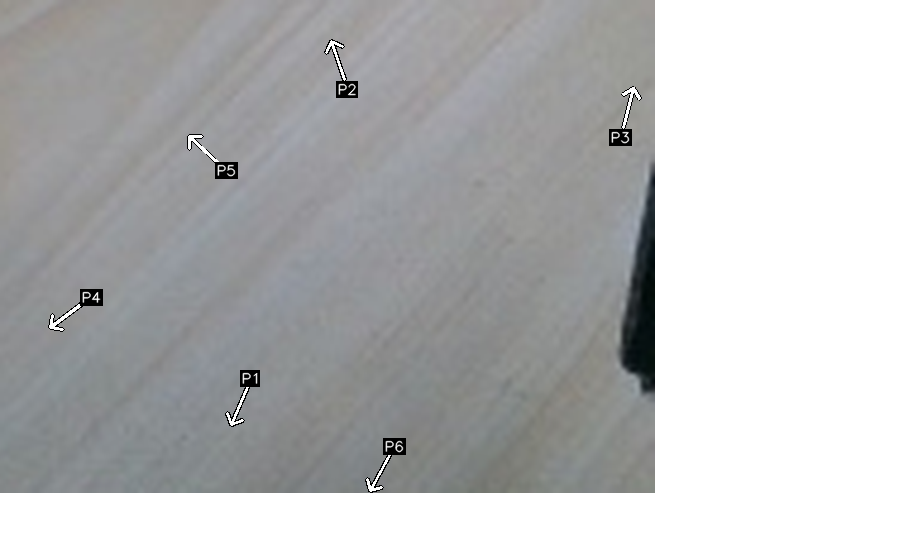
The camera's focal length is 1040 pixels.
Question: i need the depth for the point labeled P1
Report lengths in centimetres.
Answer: 16.6

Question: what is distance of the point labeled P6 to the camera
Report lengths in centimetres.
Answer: 16.2

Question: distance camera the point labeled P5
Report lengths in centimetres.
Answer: 19.2

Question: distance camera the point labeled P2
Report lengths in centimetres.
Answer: 20.4

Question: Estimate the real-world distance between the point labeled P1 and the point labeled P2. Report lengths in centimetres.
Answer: 7.9

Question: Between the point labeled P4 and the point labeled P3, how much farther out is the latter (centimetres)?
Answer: 2.7

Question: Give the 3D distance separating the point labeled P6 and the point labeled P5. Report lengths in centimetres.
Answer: 7.1

